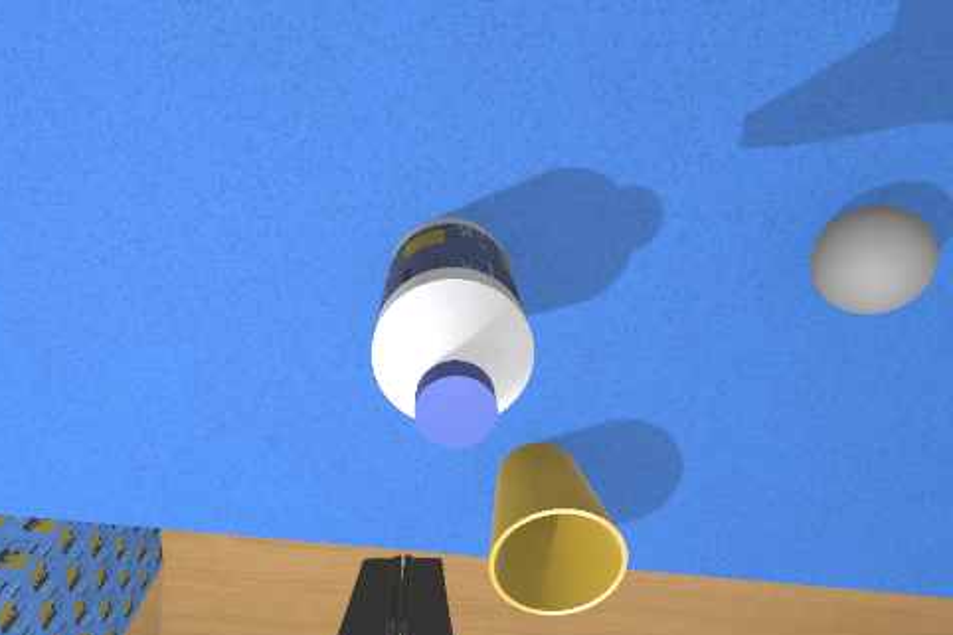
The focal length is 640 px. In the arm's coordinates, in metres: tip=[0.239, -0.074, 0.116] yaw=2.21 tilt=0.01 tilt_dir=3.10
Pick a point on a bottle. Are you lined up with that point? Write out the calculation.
Bottle: pixel (451, 333)
Spot straight below the gripper: (417, 353)
Gap right in the picture ≈ 0.013 m
Gap up in the picture ≈ 0.008 m
Picture right, in the arm's axes = (cos(yaw), sin(yaw)) = (cos(2.21), sin(2.21)) = (-0.597, 0.803)
Picture up, in the arm's axes = (-sin(yaw), cos(yaw)) = (-0.803, -0.597)
Move = gap right · picture right + gap up · picture up = 0.013 · (-0.597, 0.803) + 0.008 · (-0.803, -0.597) = (-0.014, 0.006) m
Target = tip + move = (0.239, -0.074) + (-0.014, 0.006) = (0.225, -0.068) m
Distance to move = √((-0.014)² + 0.006²) = 0.015 m
Lined up (within 0.02 m)? 0.015 < 0.02, so yes
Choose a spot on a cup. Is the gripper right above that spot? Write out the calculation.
Cup: pixel (552, 546)
Spot straight below the gripper: (417, 353)
Gap right in the picture ≈ 0.079 m
Gap up in the picture ≈ -0.181 m
Picture right, in the arm's axes = (cos(yaw), sin(yaw)) = (cos(2.21), sin(2.21)) = (-0.597, 0.803)
Picture up, in the arm's axes = (-sin(yaw), cos(yaw)) = (-0.803, -0.597)
Move = gap right · picture right + gap up · picture up = 0.079 · (-0.597, 0.803) + (-0.181) · (-0.803, -0.597) = (0.098, 0.171) m
Target = tip + move = (0.239, -0.074) + (0.098, 0.171) = (0.337, 0.097) m
Distance to move = √(0.098² + 0.171²) = 0.197 m
Lined up (within 0.02 m)? 0.197 ≥ 0.02, so no
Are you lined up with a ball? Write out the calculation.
Ball: pixel (874, 260)
Spot straight below the gripper: (417, 353)
Gap right in the picture ≈ 0.222 m
Gap up in the picture ≈ 0.011 m
Picture right, in the arm's axes = (cos(yaw), sin(yaw)) = (cos(2.21), sin(2.21)) = (-0.597, 0.803)
Picture up, in the arm's axes = (-sin(yaw), cos(yaw)) = (-0.803, -0.597)
Move = gap right · picture right + gap up · picture up = 0.222 · (-0.597, 0.803) + 0.011 · (-0.803, -0.597) = (-0.141, 0.172) m
Target = tip + move = (0.239, -0.074) + (-0.141, 0.172) = (0.098, 0.098) m
Distance to move = √((-0.141)² + 0.172²) = 0.222 m
Lined up (within 0.02 m)? 0.222 ≥ 0.02, so no
